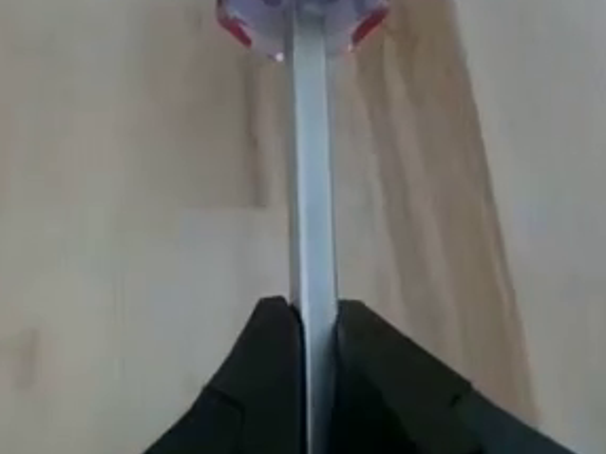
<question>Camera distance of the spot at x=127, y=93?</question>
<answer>0.16 metres</answer>
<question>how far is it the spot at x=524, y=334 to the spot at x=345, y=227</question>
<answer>0.05 metres</answer>
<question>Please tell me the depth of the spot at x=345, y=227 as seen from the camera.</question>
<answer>0.16 metres</answer>
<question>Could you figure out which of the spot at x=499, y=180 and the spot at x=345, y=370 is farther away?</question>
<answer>The spot at x=499, y=180</answer>
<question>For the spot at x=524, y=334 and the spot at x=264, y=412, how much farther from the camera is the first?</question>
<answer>0.09 metres</answer>
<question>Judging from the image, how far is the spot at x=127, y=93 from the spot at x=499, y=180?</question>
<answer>0.09 metres</answer>
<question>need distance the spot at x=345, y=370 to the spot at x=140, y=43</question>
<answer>0.11 metres</answer>
